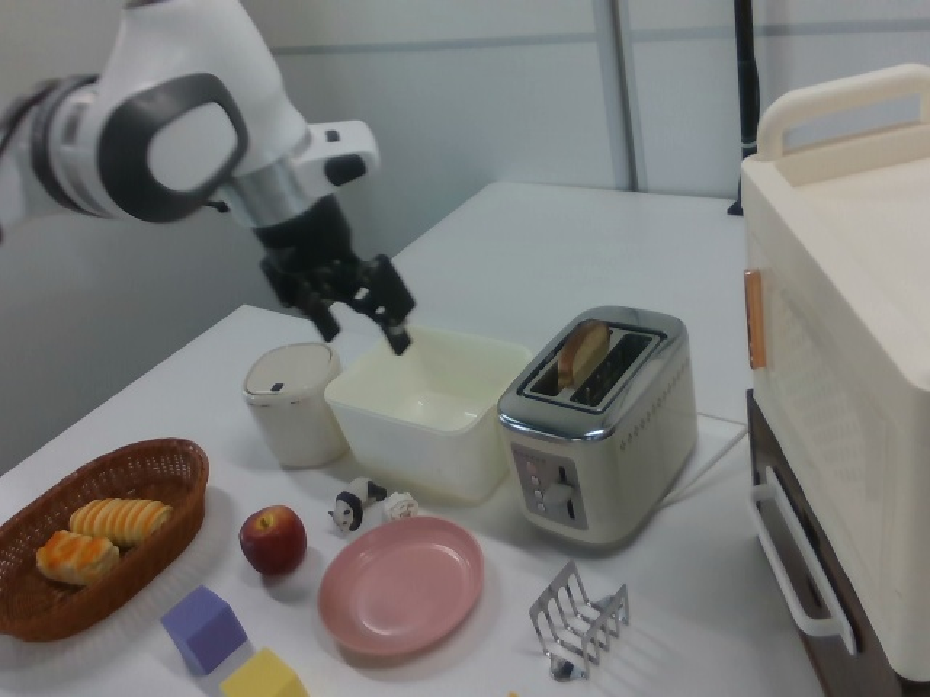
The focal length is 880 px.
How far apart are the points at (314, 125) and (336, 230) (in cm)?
8.8
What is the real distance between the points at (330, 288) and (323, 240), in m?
0.052
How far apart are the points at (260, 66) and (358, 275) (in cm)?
19.0
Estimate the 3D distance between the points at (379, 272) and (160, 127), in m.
0.221
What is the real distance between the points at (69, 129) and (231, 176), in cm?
12.2
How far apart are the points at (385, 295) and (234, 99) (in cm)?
20.1
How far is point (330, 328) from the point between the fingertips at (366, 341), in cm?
4.4
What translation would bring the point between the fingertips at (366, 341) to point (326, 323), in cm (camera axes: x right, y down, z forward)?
-4.1, -1.8, 1.4
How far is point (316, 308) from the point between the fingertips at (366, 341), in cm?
5.8
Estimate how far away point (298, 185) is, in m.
0.693
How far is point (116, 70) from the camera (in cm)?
60.3
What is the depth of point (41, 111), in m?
0.638
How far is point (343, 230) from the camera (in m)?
0.747
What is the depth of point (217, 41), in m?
0.619
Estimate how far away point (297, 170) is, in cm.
68.5
